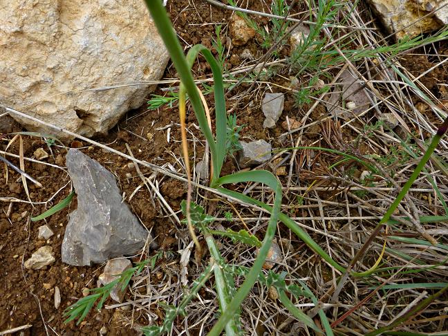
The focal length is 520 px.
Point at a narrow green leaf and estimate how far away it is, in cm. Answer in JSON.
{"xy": [414, 285], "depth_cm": 45.1}
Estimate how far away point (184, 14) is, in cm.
55.5
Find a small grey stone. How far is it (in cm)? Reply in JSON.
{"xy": [99, 216], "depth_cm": 46.2}
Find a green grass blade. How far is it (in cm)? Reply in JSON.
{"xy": [217, 102], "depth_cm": 42.6}
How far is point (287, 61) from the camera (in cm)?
55.2
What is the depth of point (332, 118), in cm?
55.6
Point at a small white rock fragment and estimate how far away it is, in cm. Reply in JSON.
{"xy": [114, 274], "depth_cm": 45.9}
